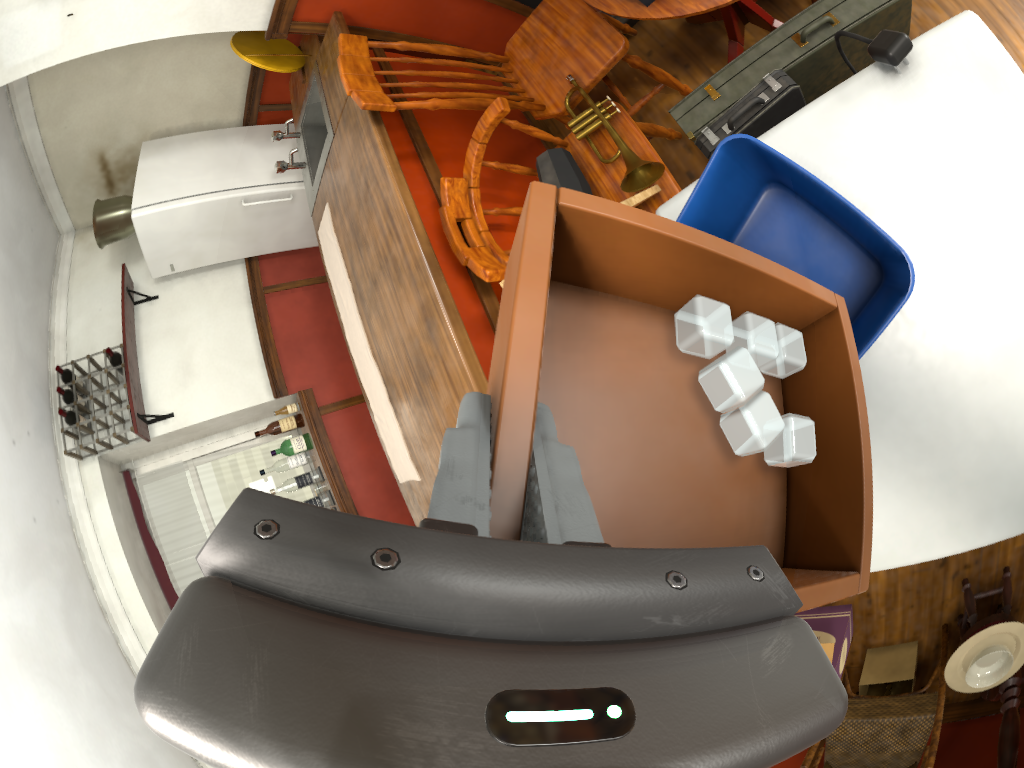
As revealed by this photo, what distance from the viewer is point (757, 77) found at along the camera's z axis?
610mm

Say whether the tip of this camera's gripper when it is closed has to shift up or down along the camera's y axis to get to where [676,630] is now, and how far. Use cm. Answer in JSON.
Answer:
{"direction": "down", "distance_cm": 2.6}

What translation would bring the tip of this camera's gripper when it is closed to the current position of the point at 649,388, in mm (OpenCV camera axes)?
(75, -12, 40)

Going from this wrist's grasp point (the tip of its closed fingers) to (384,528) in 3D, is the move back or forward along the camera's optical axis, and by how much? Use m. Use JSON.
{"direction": "back", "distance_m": 0.093}

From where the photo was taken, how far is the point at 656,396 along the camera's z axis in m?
0.19

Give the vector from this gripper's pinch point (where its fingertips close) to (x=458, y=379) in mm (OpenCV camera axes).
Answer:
(-95, -22, 557)

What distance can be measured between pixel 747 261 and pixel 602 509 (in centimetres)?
13.8

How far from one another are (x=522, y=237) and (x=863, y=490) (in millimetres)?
206

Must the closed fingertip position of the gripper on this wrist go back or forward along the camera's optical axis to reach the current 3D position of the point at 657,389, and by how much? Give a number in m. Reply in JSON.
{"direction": "forward", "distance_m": 0.041}

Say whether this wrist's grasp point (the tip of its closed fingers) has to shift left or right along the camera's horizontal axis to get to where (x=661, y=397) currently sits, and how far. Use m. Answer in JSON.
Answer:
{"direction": "right", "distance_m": 0.081}

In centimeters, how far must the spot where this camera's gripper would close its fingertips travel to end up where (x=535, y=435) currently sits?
2.9

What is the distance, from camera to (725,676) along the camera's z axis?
0.131ft

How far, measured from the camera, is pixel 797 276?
16.5 centimetres

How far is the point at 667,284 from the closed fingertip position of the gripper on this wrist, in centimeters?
11.2

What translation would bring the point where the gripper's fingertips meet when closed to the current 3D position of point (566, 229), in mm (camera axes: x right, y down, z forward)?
(27, -82, 8)

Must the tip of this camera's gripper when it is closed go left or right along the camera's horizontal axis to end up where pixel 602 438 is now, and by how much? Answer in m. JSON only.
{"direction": "right", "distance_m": 0.046}

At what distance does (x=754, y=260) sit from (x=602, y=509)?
14.3 cm

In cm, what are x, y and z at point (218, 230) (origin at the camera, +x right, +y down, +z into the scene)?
(-147.5, -77.1, 145.0)

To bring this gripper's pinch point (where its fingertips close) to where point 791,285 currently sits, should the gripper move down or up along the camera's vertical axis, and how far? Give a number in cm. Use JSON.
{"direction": "up", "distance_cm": 6.6}

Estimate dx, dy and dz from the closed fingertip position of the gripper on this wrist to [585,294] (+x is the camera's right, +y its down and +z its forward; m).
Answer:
(0.043, -0.062, 0.051)
